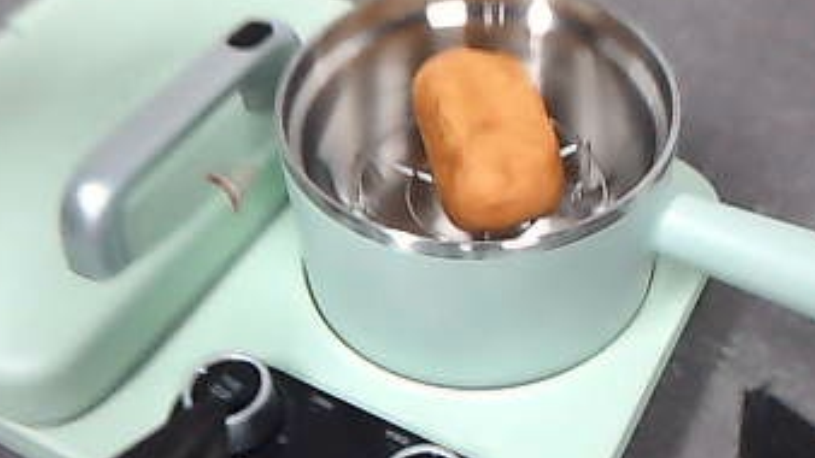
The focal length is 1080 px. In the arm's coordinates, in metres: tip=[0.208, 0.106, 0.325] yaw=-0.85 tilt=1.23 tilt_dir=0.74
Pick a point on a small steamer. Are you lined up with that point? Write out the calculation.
Small steamer: at (391, 189)
Going straight down, the gripper lands: below the image
Gap right in the image ≈ -0.050 m
Gap up in the image ≈ 0.263 m
Image right, in the arm's axes = (cos(yaw), sin(yaw)) = (cos(-0.85), sin(-0.85)) = (0.660, -0.751)
Image up, in the arm's axes = (-sin(yaw), cos(yaw)) = (0.751, 0.660)
Move = gap right × image right + gap up × image up = -0.050 × (0.660, -0.751) + 0.263 × (0.751, 0.660) = (0.165, 0.211) m
Goal = tip + move = (0.208, 0.106) + (0.165, 0.211) = (0.373, 0.317) m
Distance to move = √(0.165² + 0.211²) = 0.268 m
Lined up (within 0.02 m)? 0.268 ≥ 0.02, so no
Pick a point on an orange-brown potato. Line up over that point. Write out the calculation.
Orange-brown potato: at (488, 138)
Going straight down, the gripper lands: below the image
Gap right in the image ≈ -0.007 m
Gap up in the image ≈ 0.242 m
Image right, in the arm's axes = (cos(yaw), sin(yaw)) = (cos(-0.85), sin(-0.85)) = (0.660, -0.751)
Image up, in the arm's axes = (-sin(yaw), cos(yaw)) = (0.751, 0.660)
Move = gap right × image right + gap up × image up = -0.007 × (0.660, -0.751) + 0.242 × (0.751, 0.660) = (0.177, 0.165) m
Goal = tip + move = (0.208, 0.106) + (0.177, 0.165) = (0.385, 0.271) m
Distance to move = √(0.177² + 0.165²) = 0.242 m
Lined up already (within 0.02 m)? 0.242 ≥ 0.02, so no
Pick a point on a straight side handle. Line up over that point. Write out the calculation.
Straight side handle: at (777, 259)
Going straight down, the gripper lands: below the image
Gap right in the image ≈ 0.096 m
Gap up in the image ≈ 0.203 m
Image right, in the arm's axes = (cos(yaw), sin(yaw)) = (cos(-0.85), sin(-0.85)) = (0.660, -0.751)
Image up, in the arm's axes = (-sin(yaw), cos(yaw)) = (0.751, 0.660)
Move = gap right × image right + gap up × image up = 0.096 × (0.660, -0.751) + 0.203 × (0.751, 0.660) = (0.216, 0.062) m
Goal = tip + move = (0.208, 0.106) + (0.216, 0.062) = (0.424, 0.168) m
Distance to move = √(0.216² + 0.062²) = 0.225 m
Lined up already (within 0.02 m)? 0.225 ≥ 0.02, so no
